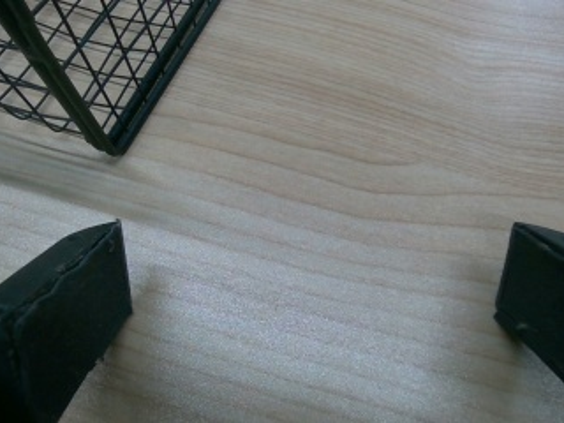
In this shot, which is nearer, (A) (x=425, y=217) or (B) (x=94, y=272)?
(B) (x=94, y=272)

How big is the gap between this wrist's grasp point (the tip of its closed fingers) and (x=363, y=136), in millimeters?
35

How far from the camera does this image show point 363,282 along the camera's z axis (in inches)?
3.86

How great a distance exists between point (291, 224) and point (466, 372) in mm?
55

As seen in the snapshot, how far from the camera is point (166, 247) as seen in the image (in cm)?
10.2

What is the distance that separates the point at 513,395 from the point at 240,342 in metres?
0.063

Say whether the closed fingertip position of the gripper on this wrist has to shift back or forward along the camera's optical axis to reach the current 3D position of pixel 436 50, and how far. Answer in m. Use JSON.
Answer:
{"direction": "forward", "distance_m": 0.024}

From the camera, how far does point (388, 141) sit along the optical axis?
4.65 inches

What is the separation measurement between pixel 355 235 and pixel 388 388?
0.038 metres

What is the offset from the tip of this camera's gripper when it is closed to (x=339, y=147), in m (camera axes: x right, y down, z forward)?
(0.009, -0.026, 0.005)

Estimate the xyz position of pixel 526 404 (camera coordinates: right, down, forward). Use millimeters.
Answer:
(55, 43, 85)

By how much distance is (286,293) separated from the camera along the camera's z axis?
0.097m

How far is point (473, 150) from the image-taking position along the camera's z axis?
0.384ft

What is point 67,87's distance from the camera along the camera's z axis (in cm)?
8.7

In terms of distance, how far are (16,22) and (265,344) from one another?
8.4 cm

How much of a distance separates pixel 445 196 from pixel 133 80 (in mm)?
102

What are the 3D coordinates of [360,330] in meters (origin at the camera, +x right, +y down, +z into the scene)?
(0.019, 0.029, 0.093)

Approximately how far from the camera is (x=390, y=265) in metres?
0.100

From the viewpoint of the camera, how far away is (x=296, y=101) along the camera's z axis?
125 millimetres

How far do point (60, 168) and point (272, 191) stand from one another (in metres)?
0.064

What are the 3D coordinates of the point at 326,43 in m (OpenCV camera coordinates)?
(0.016, -0.061, 0.138)

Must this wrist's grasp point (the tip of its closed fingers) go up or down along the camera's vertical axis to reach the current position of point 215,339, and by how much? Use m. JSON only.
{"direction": "down", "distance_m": 0.024}

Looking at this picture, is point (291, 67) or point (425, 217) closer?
point (425, 217)

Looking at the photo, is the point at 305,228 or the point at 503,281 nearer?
the point at 503,281

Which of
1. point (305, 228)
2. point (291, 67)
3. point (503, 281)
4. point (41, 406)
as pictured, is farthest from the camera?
point (291, 67)

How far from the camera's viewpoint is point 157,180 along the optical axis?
0.366 ft

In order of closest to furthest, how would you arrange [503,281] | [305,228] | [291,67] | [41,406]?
[41,406] < [503,281] < [305,228] < [291,67]
